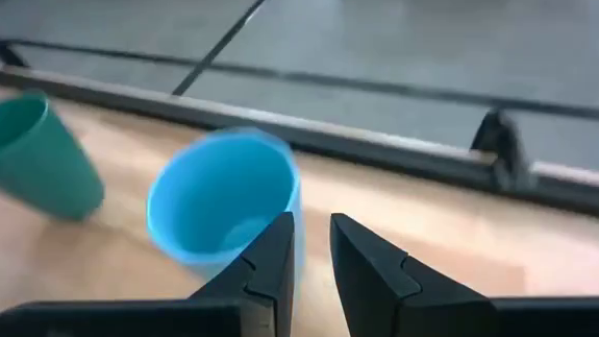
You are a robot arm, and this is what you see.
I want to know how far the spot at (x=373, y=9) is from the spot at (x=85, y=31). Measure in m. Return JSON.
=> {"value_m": 2.2}
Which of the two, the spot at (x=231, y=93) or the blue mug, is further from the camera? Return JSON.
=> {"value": "spot at (x=231, y=93)"}
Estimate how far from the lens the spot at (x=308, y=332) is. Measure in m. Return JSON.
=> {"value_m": 0.2}
